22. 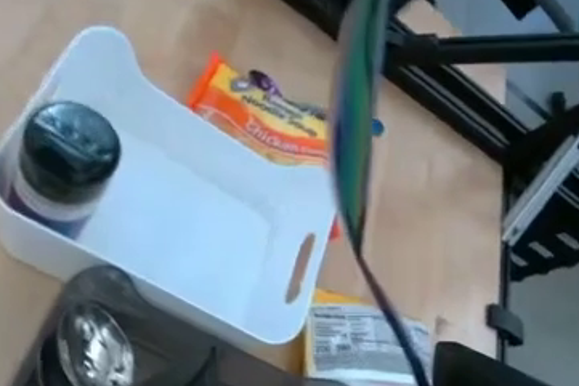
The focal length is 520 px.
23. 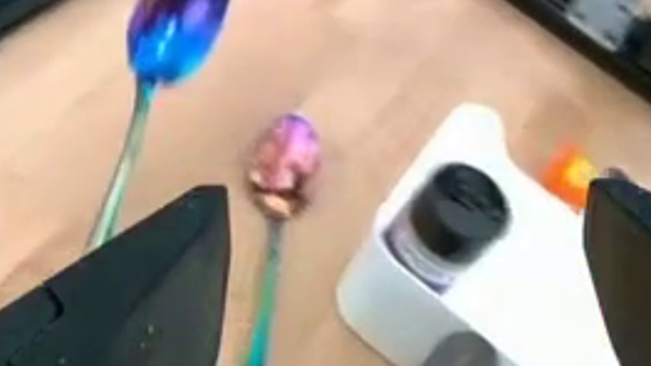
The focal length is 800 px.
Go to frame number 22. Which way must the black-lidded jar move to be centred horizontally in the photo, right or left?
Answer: Right.
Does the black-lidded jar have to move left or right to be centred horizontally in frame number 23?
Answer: Left.
